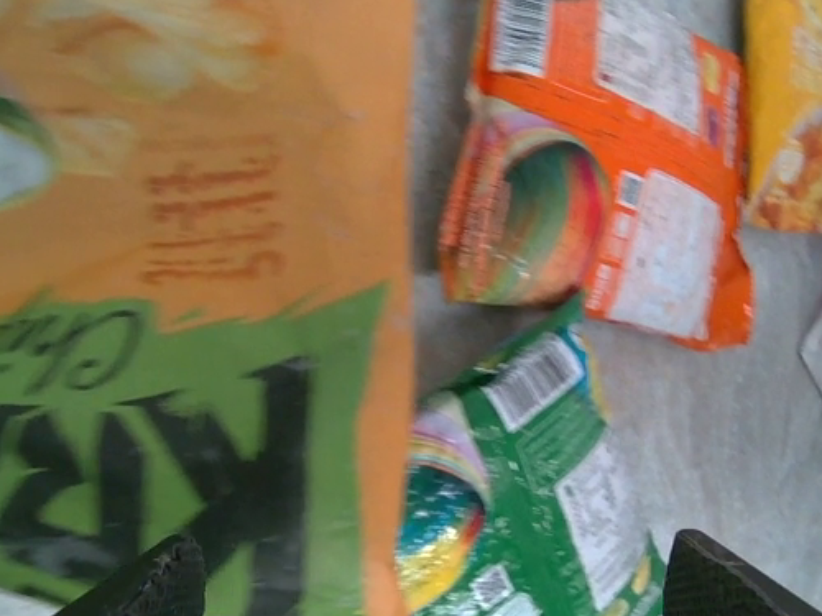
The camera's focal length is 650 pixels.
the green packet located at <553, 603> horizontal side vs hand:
Right
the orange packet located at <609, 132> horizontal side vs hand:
Right
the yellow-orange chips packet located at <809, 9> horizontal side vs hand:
Right
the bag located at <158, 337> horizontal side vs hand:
Left
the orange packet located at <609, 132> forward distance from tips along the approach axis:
16 centimetres
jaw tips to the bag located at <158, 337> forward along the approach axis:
3 centimetres
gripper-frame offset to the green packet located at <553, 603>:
4 centimetres to the right, 11 centimetres down, 9 centimetres forward
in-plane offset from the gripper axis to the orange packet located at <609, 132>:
6 centimetres to the right, 4 centimetres up
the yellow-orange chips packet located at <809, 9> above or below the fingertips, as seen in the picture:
Above
